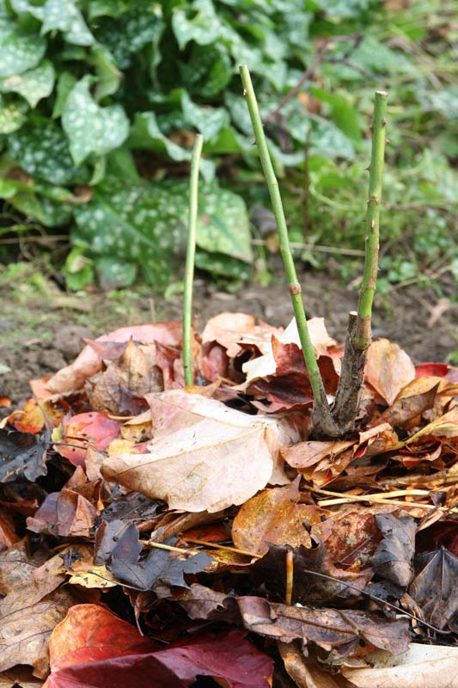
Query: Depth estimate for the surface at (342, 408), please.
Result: 60.0 centimeters
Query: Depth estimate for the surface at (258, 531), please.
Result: 57.3 centimeters
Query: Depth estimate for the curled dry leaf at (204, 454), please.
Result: 59.2 centimeters
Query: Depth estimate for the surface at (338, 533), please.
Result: 57.2 centimeters
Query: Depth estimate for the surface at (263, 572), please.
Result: 55.6 centimeters
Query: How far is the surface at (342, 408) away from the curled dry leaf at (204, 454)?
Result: 7.9 centimeters
